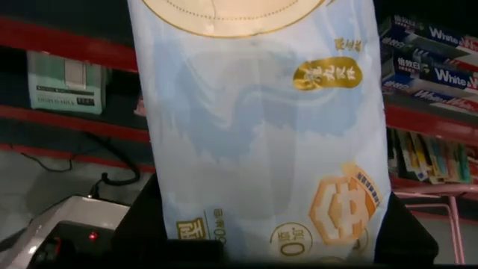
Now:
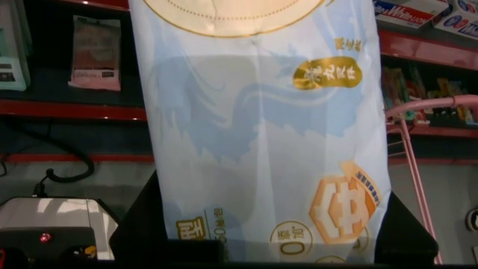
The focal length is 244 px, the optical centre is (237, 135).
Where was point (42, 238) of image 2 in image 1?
[91, 236]
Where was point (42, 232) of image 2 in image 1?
[91, 231]
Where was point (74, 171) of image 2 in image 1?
[124, 176]
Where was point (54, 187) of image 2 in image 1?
[106, 189]
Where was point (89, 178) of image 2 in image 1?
[135, 184]
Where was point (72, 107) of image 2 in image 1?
[134, 132]
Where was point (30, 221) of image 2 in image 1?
[83, 218]
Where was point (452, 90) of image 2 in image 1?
out of view
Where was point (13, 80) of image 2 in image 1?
[93, 105]
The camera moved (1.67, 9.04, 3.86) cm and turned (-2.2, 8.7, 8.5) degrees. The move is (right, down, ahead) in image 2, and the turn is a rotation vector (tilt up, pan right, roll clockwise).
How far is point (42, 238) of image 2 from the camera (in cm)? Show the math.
In image 1: (91, 236)
Lens distortion: small
Corrected for the turn = (91, 236) rotated by (2.2, -8.7, -8.5) degrees = (57, 260)
Parallax in y = 260 - 238 = 22 px
Pixels from centre = 260 - 135 = 125 px
Depth = (focal length × move down - pixels from centre × move ahead) / parallax = (244 × 9.04 - 125 × 3.86) / 22 = (2205.76 - 482.5) / 22 = 1723.26 / 22 = 78.3 cm
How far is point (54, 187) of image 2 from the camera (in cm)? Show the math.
In image 1: (106, 189)
Lens distortion: small
Corrected for the turn = (106, 189) rotated by (2.2, -8.7, -8.5) degrees = (65, 207)
Parallax in y = 207 - 187 = 20 px
Pixels from centre = 207 - 135 = 72 px
Depth = (focal length × move down - pixels from centre × move ahead) / parallax = (244 × 9.04 - 72 × 3.86) / 20 = (2205.76 - 277.92) / 20 = 1927.84 / 20 = 96.4 cm
